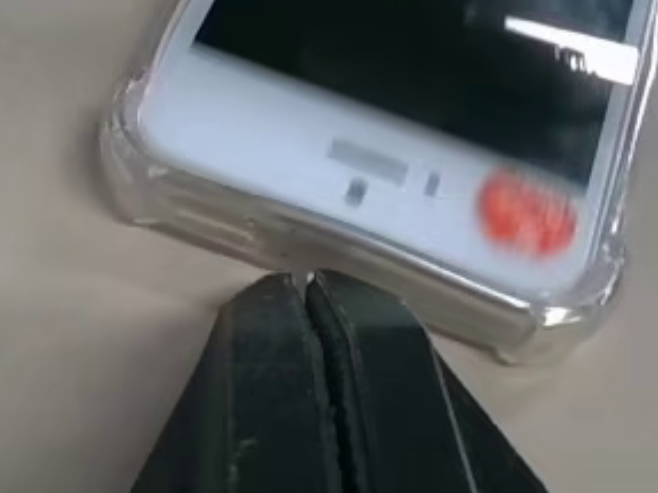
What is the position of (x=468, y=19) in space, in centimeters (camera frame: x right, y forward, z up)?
(1.7, 11.6, 2.8)

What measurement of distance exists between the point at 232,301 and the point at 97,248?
0.66 inches

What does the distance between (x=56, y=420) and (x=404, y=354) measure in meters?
0.035

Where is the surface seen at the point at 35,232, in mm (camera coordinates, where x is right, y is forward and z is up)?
(-33, 97, 2)

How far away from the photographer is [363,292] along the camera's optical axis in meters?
0.096

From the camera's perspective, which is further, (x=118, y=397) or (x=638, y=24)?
(x=638, y=24)

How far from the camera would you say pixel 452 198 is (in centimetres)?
10.3

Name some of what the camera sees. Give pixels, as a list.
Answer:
- clear plastic phone case (179, 205)

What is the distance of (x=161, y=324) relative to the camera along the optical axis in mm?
96

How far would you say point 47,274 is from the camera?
96 millimetres

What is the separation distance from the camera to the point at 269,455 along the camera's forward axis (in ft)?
0.214

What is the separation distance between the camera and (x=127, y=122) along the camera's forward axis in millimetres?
101

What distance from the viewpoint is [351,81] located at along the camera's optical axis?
0.355 ft

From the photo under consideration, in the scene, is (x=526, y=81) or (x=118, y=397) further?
(x=526, y=81)

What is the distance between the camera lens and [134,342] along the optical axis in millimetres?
94

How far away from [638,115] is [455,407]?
0.185 ft
